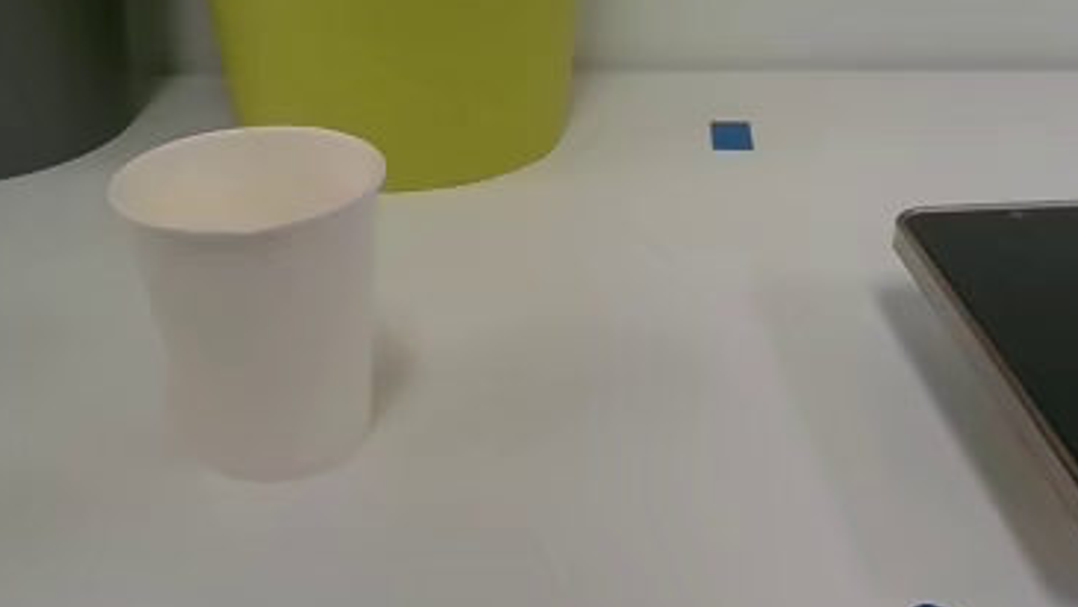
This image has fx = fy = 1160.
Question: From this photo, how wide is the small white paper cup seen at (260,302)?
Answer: around 0.060 meters

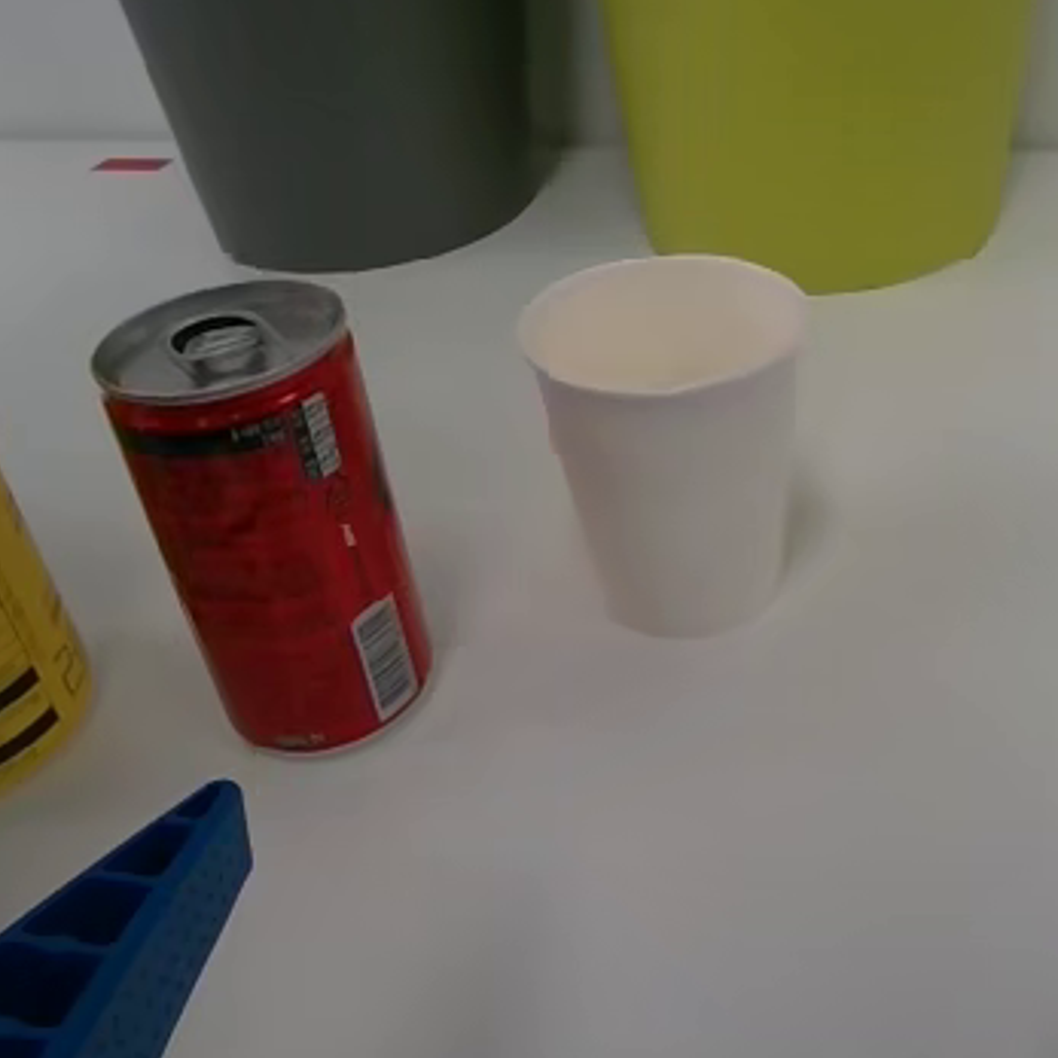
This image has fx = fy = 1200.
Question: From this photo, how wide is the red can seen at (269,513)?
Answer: around 0.050 meters

